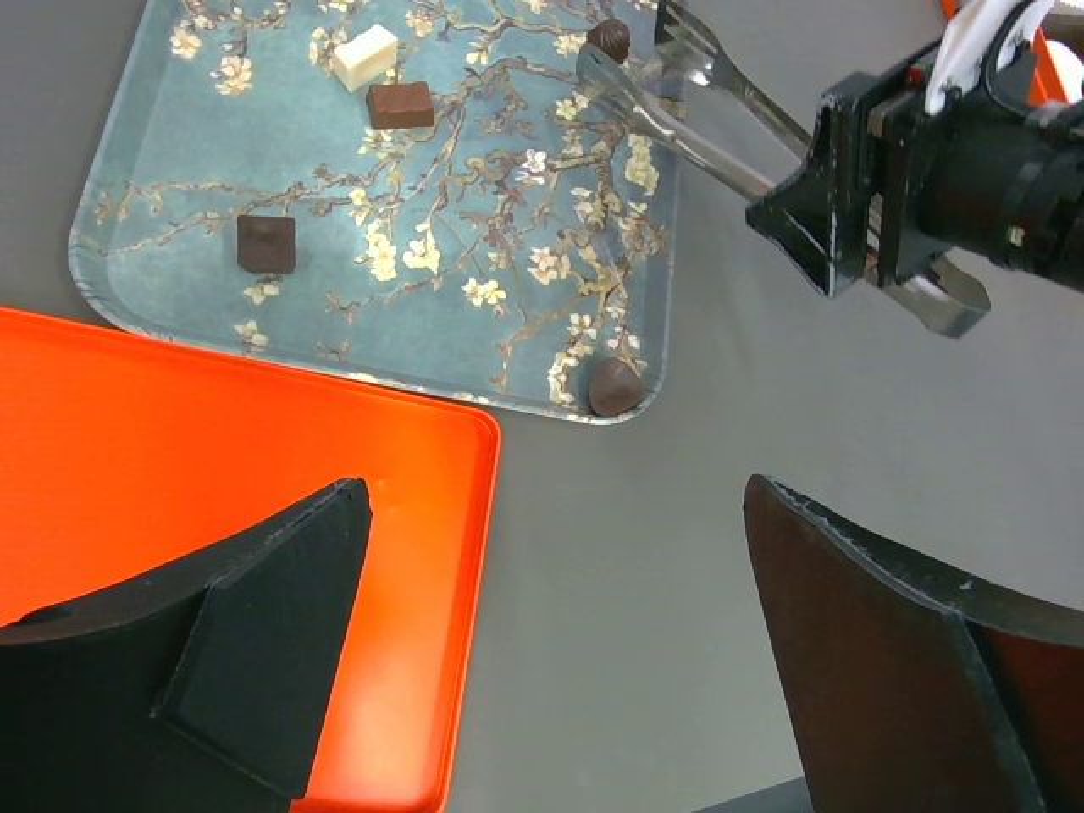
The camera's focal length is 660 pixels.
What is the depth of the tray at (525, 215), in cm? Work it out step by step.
Actual size ≈ 32.1 cm
Edges: (89, 176), (674, 214)
Size in the image = √((674 − 89)² + (214 − 176)²) = 586 px
Distance from the camera = focal length × actual size / size in the image = 660 × 32.1 / 586 = 36.2 cm
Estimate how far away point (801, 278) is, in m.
0.46
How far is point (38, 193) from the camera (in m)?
0.31
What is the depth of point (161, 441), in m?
0.31
